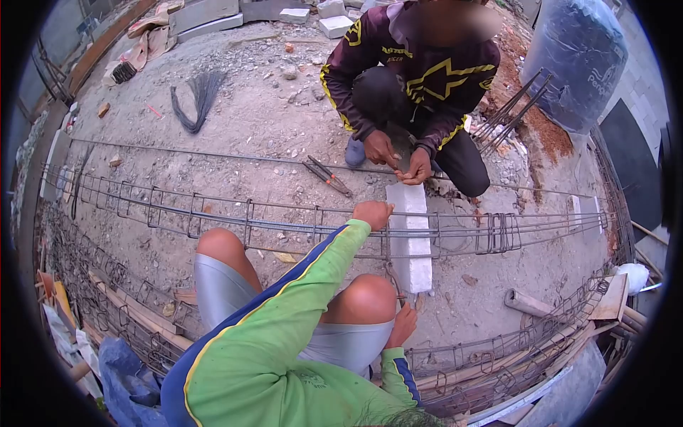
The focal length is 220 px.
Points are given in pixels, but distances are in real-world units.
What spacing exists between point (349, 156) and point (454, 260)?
0.622 meters

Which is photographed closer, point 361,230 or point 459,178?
point 361,230

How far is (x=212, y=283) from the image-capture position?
1.106 feet

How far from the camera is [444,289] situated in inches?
28.70

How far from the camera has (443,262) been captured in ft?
2.511

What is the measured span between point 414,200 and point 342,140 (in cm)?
41.5

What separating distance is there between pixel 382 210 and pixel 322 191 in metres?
0.309

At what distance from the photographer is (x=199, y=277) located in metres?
0.345

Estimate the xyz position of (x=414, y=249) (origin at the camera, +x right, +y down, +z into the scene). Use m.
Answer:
(0.212, 0.205, 0.593)

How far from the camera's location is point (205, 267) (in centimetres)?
34.2

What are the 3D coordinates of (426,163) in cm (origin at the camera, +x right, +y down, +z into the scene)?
(23.8, -4.4, 58.2)

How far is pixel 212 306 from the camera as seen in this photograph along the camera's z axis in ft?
1.098

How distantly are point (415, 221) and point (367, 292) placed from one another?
34.3 centimetres

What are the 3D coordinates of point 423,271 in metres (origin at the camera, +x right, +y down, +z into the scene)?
(0.245, 0.276, 0.578)

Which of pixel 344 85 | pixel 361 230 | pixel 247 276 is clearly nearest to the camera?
pixel 247 276

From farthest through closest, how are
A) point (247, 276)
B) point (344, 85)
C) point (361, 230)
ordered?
point (344, 85)
point (361, 230)
point (247, 276)

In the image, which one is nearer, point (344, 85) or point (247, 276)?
point (247, 276)

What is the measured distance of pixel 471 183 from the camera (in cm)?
63.3

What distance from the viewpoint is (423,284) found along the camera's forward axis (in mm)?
561

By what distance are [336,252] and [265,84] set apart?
0.937 meters

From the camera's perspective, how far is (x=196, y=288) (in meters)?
0.352

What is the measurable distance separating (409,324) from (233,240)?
49.4cm
